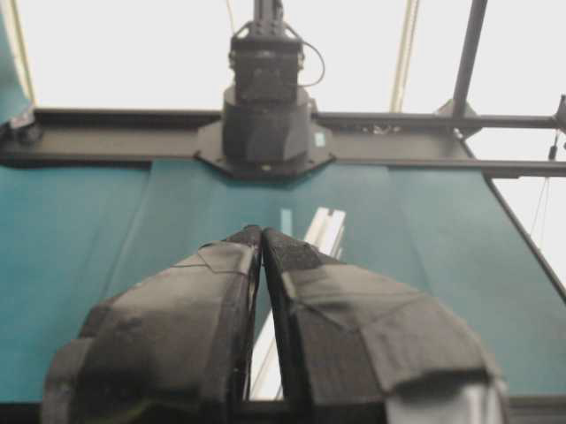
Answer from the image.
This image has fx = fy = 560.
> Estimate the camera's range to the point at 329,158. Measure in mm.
That's 770 mm.
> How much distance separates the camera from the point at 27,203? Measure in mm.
Its depth is about 700 mm.
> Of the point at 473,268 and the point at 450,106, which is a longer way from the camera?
The point at 450,106, it's more distant.
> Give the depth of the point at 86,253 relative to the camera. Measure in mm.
Maybe 607 mm.
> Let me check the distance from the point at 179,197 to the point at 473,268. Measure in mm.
About 349 mm apart.
